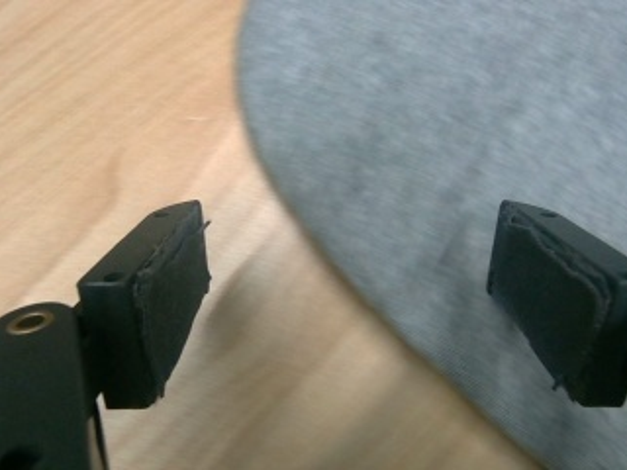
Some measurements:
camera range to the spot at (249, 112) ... 13 cm
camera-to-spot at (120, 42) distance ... 14 cm
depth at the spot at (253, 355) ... 10 cm
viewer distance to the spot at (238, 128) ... 13 cm
